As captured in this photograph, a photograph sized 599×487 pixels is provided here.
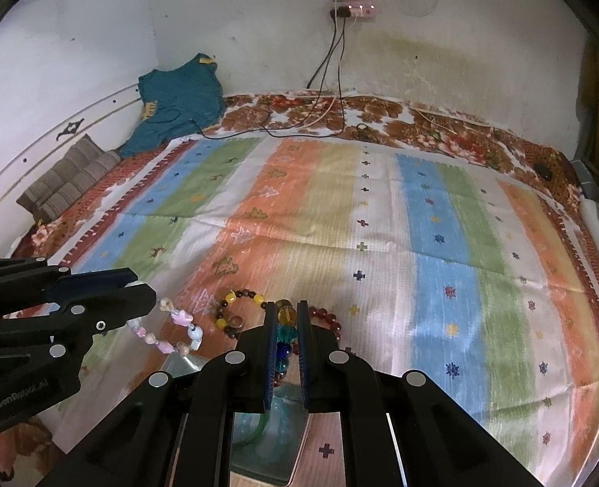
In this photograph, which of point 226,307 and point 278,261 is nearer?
point 226,307

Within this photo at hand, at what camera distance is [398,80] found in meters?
0.753

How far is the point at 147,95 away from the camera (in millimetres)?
828

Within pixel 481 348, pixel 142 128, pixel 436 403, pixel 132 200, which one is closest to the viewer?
pixel 436 403

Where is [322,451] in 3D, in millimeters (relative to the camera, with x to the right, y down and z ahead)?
(24, 196, 173)

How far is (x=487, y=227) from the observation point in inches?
15.98

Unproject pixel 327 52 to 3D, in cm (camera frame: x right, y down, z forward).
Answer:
(11.9, -75.3, 75.7)

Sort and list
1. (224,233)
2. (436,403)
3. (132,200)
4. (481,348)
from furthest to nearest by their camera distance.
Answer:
(132,200) > (224,233) > (481,348) > (436,403)

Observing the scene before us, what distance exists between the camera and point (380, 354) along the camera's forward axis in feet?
0.826

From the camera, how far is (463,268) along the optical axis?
0.333 metres

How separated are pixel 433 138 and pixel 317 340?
2.740 ft

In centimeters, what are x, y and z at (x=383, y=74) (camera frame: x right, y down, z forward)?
(33.1, -65.5, 75.6)

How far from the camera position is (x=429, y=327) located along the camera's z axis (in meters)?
0.271

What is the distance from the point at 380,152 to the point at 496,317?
1.632ft

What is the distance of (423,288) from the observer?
31.1 cm

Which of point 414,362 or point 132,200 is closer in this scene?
point 414,362

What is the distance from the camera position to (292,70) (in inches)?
33.42

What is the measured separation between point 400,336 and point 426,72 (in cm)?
95.1

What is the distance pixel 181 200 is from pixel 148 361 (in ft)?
1.131

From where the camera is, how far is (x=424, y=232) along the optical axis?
0.393 meters

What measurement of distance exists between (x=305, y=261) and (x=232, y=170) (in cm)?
32.4

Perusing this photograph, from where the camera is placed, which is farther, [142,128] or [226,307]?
[142,128]

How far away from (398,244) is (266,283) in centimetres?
21.4
